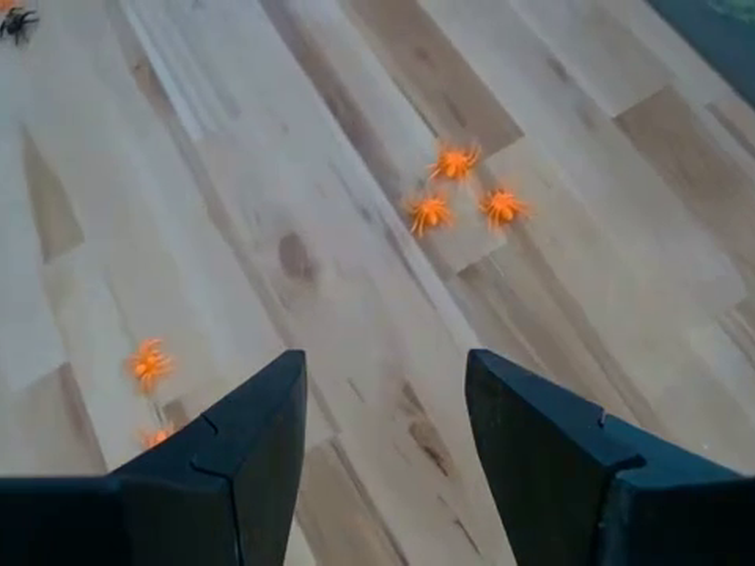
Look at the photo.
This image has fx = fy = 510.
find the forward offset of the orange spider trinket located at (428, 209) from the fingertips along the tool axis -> Roughly 19.8 centimeters.
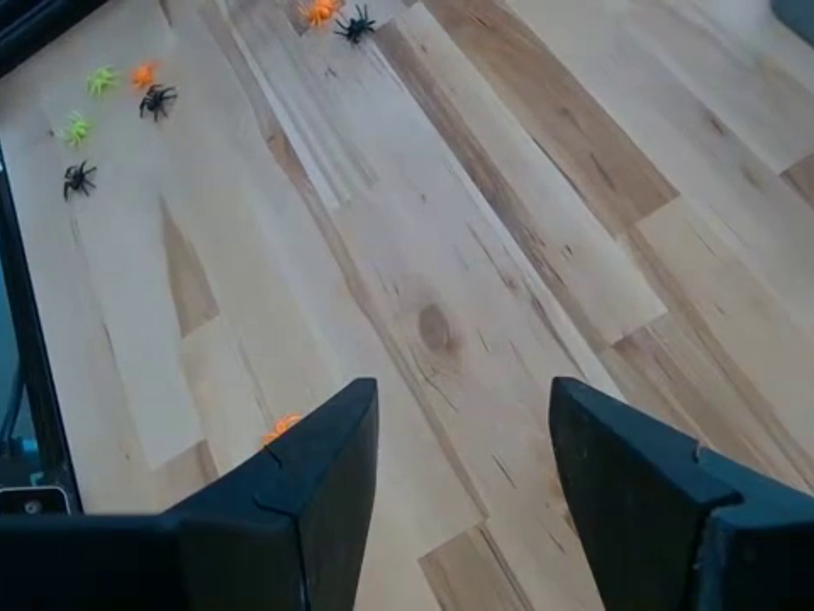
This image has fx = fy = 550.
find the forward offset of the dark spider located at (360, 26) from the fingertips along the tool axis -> Roughly 35.3 centimeters.
